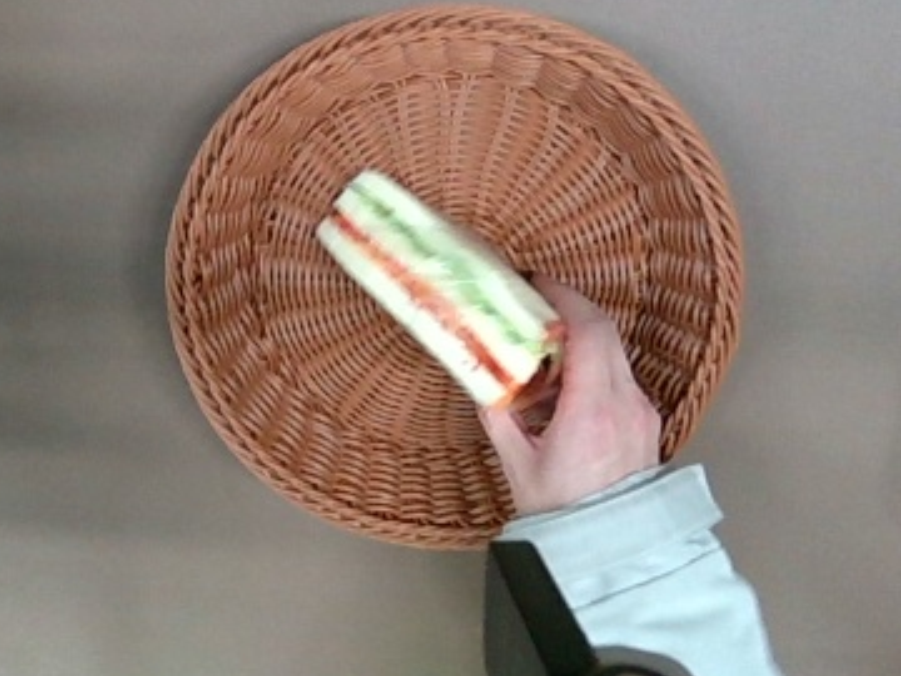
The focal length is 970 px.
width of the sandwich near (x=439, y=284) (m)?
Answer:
0.054 meters
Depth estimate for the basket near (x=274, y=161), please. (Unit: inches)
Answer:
20.6 inches
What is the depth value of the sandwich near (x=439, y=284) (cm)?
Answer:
46.5 centimeters
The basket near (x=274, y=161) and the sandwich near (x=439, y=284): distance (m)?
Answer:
0.119 meters
